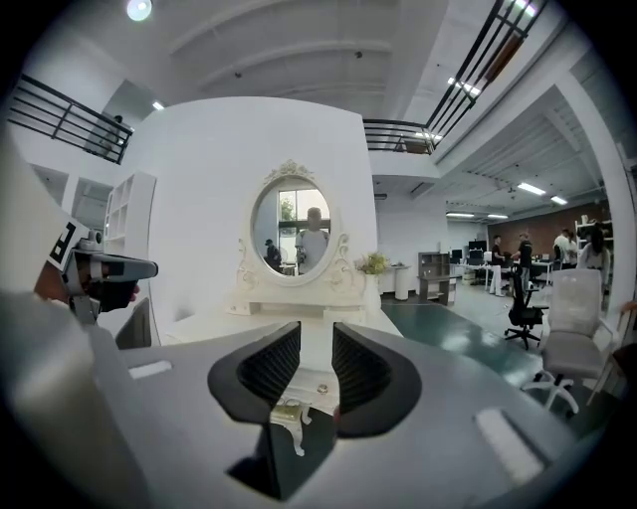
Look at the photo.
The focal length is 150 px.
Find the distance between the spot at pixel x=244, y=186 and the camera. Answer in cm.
It's roughly 94.0 centimetres from the lens.

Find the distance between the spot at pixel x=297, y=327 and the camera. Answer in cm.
It's roughly 10.0 centimetres from the lens.

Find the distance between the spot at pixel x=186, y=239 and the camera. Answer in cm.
It's roughly 103.3 centimetres from the lens.

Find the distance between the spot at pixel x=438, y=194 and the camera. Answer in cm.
It's roughly 343.1 centimetres from the lens.

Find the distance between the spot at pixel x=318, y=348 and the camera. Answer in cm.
It's roughly 50.3 centimetres from the lens.

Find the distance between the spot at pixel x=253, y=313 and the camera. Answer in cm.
It's roughly 81.1 centimetres from the lens.

